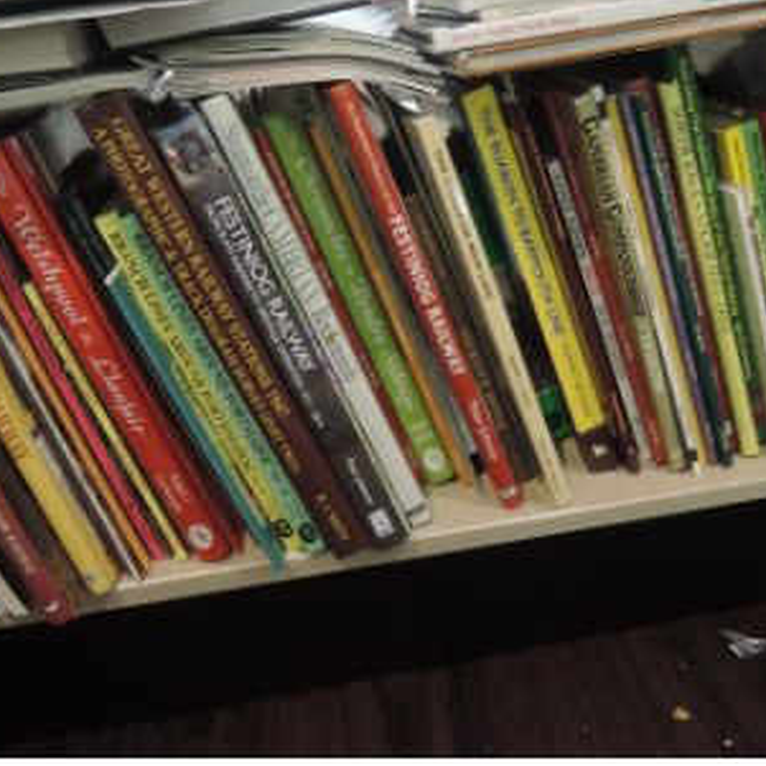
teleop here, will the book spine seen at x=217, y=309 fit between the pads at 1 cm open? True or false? false
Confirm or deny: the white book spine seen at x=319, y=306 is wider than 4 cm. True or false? false
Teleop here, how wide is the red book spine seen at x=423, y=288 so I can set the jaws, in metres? 0.015 m
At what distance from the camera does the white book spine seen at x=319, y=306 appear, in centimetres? 57.4 cm
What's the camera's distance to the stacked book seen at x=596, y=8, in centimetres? 55.9 cm
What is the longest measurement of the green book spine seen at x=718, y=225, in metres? 0.226 m
